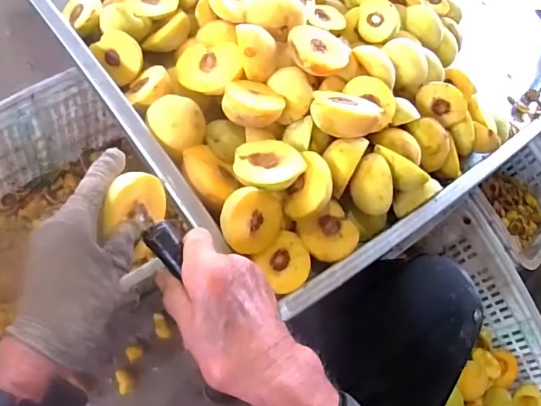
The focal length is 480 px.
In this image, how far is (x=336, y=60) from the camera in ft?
1.783

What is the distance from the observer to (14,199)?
2.630 feet

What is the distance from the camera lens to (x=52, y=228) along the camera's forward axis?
0.307m

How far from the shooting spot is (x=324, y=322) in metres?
0.526

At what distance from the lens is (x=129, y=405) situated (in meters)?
0.751

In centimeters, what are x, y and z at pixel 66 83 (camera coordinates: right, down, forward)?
(-31.8, -20.5, 71.7)

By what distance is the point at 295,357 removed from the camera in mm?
332

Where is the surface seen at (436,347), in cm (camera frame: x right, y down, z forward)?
(18.2, 14.2, 47.4)

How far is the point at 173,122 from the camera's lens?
1.616 feet

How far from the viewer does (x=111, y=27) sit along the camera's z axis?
53.9 centimetres

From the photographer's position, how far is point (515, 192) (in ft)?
3.469
